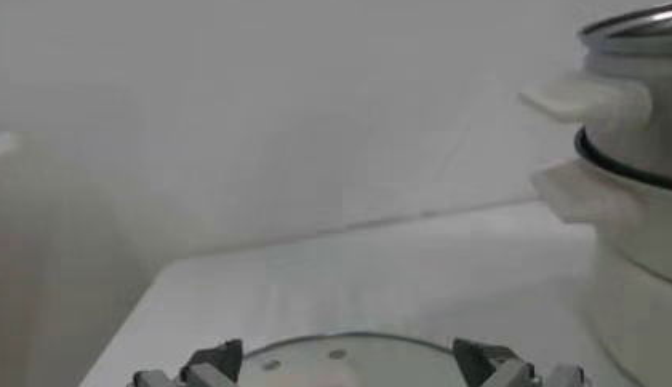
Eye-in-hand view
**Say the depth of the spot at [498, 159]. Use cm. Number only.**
66.2

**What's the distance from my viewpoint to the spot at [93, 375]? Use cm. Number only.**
47.4

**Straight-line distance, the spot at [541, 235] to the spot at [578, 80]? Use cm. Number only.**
28.8

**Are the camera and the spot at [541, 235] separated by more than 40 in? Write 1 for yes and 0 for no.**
0

